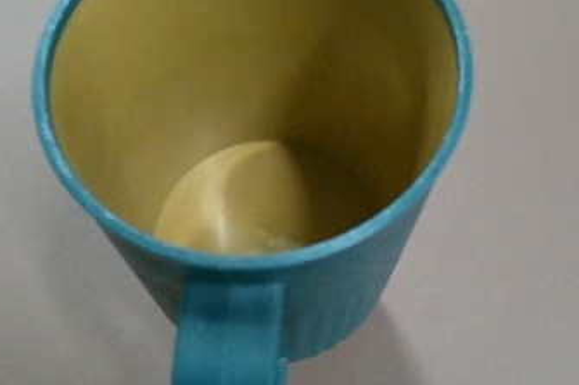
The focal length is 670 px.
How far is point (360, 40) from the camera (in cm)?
15.0
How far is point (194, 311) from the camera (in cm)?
10.8
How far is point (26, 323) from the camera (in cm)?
24.4
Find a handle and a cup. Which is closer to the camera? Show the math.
Handle: pixel (229, 365), depth: about 10.6 cm
Cup: pixel (254, 69), depth: about 16.9 cm
Comparison: 10.6 < 16.9
Closer: handle
